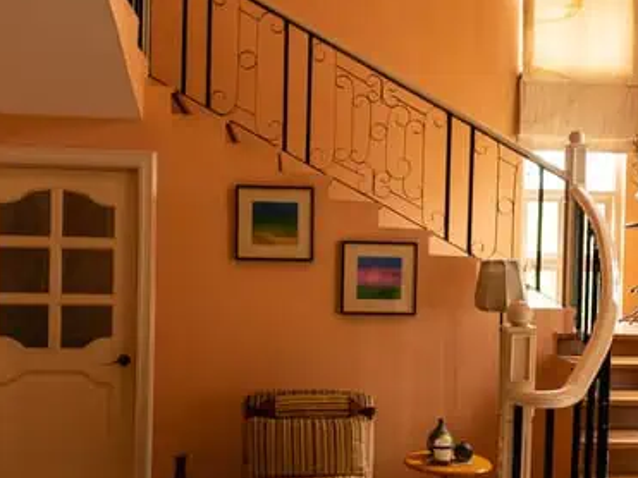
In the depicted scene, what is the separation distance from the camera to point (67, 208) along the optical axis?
4.43 metres

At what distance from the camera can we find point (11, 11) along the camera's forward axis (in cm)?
358

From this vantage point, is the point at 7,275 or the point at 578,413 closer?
the point at 578,413

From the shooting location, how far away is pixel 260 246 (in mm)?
4392

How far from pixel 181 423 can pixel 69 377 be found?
646 mm

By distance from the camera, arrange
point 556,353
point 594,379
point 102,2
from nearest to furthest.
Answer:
point 594,379
point 102,2
point 556,353

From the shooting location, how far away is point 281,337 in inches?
174

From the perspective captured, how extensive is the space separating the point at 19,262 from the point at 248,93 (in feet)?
6.04

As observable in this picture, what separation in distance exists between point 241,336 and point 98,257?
0.88 meters

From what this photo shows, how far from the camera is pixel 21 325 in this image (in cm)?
441

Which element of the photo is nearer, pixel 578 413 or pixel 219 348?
pixel 578 413

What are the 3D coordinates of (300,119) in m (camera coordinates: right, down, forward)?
(-0.11, -0.77, 5.33)

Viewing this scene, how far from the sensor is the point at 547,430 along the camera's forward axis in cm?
273

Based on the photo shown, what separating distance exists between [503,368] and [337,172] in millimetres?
2618

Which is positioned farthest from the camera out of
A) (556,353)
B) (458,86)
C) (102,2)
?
(458,86)

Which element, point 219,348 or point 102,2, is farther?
point 219,348

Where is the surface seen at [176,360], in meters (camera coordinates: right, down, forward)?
(-0.76, 0.66, 4.38)

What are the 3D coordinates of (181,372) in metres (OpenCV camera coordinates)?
(-0.74, 0.73, 4.38)

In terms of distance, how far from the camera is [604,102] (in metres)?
5.54

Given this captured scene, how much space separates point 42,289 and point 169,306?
0.68 m

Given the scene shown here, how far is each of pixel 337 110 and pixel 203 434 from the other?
2236mm

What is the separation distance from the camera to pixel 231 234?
14.4 feet

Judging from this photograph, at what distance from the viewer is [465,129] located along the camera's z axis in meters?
5.45
